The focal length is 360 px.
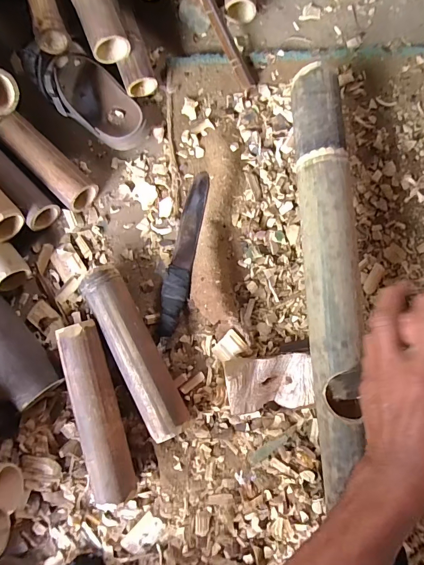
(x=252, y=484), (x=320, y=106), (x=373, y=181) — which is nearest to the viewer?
(x=320, y=106)

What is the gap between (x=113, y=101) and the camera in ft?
1.847

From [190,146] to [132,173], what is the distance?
0.102 meters

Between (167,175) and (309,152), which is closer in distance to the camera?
(309,152)

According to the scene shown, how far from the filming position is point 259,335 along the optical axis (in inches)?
20.52

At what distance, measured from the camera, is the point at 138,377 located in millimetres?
474

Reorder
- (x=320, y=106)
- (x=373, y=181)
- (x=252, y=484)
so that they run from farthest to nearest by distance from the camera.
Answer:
(x=373, y=181) > (x=252, y=484) > (x=320, y=106)

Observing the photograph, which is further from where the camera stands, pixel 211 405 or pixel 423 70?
pixel 423 70

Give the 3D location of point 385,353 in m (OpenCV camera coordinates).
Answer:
(0.151, 0.062, 0.309)

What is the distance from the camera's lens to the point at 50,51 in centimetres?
52.6

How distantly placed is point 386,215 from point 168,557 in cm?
58.4

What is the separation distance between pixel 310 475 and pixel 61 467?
35.3 centimetres

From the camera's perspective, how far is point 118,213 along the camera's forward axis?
0.563m

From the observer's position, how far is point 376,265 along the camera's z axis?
53.3 centimetres

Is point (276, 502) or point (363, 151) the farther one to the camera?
point (363, 151)

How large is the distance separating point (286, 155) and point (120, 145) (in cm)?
26.1

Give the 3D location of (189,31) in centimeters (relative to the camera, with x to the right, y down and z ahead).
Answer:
(-3.7, -42.1, 59.6)

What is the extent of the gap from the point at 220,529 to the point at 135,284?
36.8 cm

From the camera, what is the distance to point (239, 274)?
53.9cm

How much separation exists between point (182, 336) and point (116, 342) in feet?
0.342

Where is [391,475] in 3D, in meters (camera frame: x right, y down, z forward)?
(0.145, 0.155, 0.286)

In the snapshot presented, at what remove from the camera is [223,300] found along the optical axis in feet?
1.636

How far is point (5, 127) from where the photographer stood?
0.527 meters
